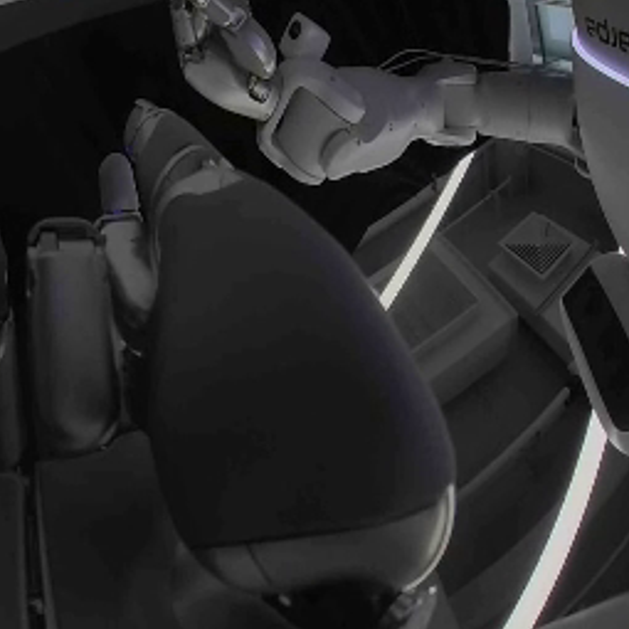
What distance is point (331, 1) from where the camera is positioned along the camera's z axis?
93.7 cm

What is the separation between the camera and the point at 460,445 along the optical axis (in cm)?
236.8

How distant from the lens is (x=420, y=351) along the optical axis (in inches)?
94.08

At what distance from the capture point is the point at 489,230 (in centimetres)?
280.9

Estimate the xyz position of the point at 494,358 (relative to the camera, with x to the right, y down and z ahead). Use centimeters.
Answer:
(141.7, 32.1, 253.8)

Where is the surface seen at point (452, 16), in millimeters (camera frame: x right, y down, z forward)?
(685, -962, 1186)

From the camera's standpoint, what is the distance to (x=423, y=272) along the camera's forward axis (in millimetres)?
2608

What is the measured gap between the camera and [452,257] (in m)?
2.65

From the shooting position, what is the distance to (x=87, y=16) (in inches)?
13.62

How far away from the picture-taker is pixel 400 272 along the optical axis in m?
1.87

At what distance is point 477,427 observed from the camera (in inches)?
95.00
